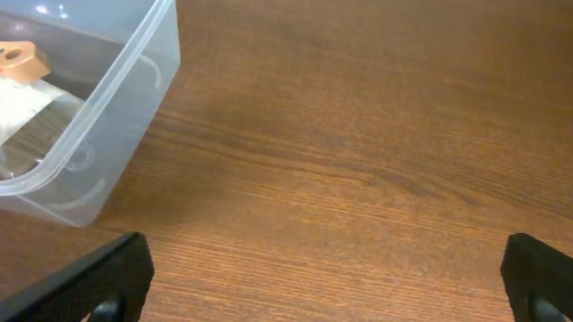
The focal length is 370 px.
the wooden handle fingertip range = 26 centimeters
